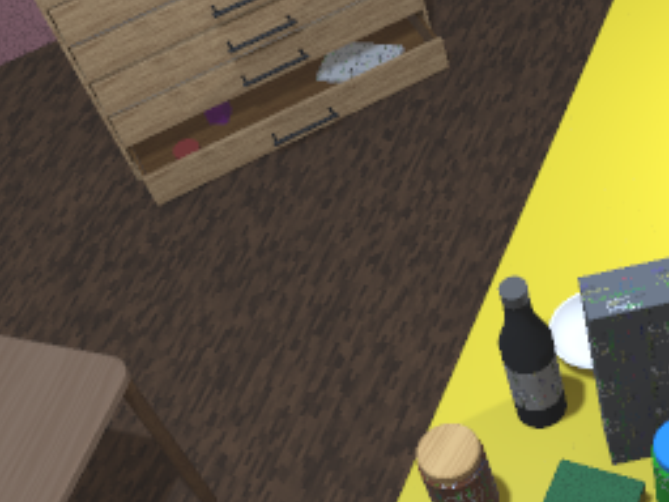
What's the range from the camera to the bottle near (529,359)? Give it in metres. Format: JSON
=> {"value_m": 1.37}
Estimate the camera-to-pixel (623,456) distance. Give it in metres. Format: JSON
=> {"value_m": 1.40}
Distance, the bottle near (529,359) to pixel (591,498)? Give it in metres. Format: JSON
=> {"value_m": 0.17}
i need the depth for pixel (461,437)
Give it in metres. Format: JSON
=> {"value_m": 1.35}
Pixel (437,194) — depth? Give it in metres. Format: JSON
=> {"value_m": 2.90}
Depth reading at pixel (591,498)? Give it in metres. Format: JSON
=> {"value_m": 1.36}
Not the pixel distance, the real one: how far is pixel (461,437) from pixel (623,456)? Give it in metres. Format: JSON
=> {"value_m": 0.20}
